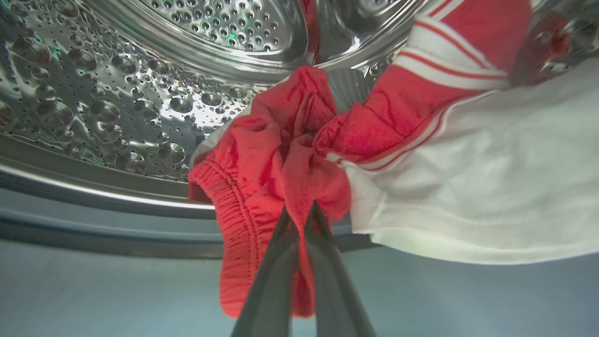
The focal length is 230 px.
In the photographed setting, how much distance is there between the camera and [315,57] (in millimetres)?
312

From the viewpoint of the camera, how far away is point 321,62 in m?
0.316

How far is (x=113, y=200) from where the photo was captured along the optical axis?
0.356 ft

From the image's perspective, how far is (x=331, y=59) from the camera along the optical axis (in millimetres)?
313

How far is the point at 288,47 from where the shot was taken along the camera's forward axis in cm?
30.5

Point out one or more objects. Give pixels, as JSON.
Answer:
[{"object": "white panel", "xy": [467, 178]}, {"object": "red clothes", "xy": [253, 178]}]

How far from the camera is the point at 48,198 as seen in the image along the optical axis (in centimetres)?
9.3
